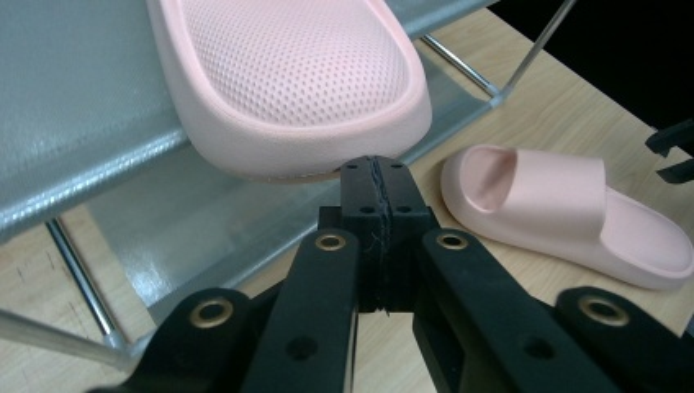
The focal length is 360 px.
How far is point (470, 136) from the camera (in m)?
0.42
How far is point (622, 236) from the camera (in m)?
0.34
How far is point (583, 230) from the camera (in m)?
0.31
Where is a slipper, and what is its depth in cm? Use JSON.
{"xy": [531, 198], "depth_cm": 31.1}
